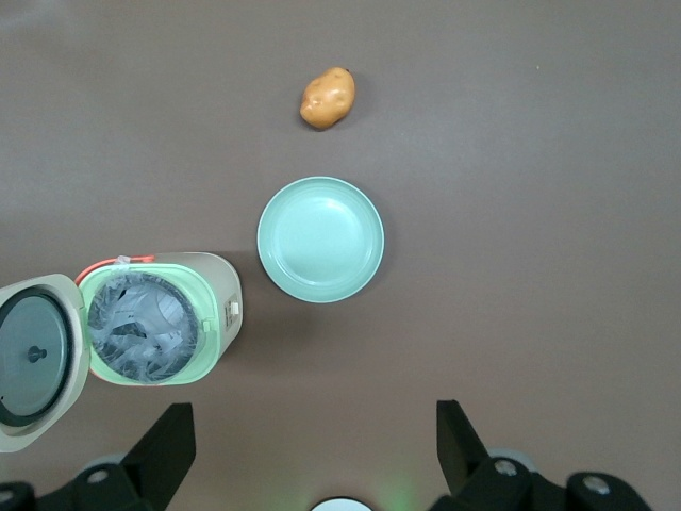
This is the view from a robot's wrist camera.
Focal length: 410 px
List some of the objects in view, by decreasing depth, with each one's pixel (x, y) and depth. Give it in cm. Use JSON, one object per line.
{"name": "turquoise plate", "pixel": [320, 240], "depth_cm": 66.0}
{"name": "brown potato", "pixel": [328, 98], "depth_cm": 58.7}
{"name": "clear plastic bag", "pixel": [140, 325], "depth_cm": 50.3}

